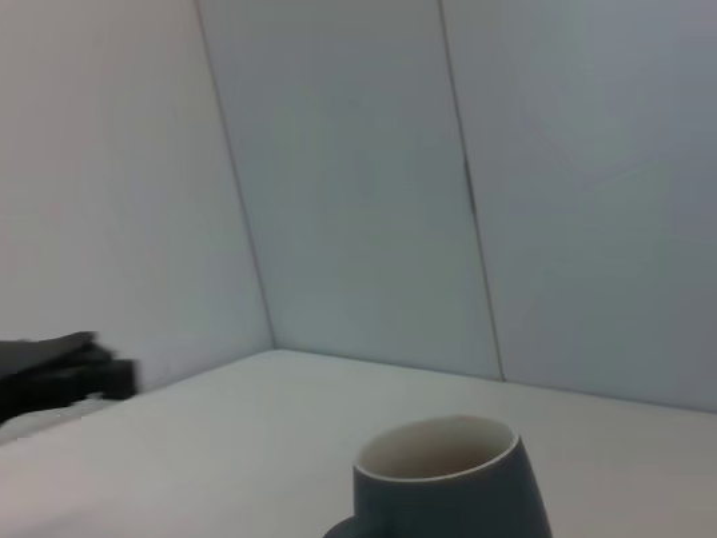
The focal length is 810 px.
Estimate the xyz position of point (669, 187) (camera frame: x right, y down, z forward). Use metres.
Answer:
(0.207, -0.054, 0.546)

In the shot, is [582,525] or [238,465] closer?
[582,525]

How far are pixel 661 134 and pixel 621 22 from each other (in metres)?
0.079

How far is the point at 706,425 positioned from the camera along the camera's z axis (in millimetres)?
553

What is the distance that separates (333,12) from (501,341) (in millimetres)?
347

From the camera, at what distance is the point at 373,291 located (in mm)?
831

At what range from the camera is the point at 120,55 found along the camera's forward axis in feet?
3.025

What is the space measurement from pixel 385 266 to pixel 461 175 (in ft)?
0.495

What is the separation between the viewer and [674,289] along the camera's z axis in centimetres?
56.2

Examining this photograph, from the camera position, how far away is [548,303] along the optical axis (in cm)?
65.4

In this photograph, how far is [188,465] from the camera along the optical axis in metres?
0.661

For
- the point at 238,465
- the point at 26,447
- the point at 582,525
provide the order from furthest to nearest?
the point at 26,447 → the point at 238,465 → the point at 582,525

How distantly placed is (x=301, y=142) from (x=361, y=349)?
0.762ft

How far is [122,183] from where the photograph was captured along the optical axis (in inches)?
36.06

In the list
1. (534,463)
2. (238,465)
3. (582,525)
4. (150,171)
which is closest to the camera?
(582,525)

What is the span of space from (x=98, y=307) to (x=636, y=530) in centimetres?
64.1

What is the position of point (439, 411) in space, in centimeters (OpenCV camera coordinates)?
(6.8, 12.0, 67.9)

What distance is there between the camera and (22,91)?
0.854 meters

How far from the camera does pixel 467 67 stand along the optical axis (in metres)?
0.656

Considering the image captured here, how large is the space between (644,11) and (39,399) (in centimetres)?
45.0

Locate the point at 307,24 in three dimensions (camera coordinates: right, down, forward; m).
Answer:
(-0.051, -0.243, 0.807)

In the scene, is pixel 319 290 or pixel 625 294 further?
pixel 319 290

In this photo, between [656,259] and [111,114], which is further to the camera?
[111,114]
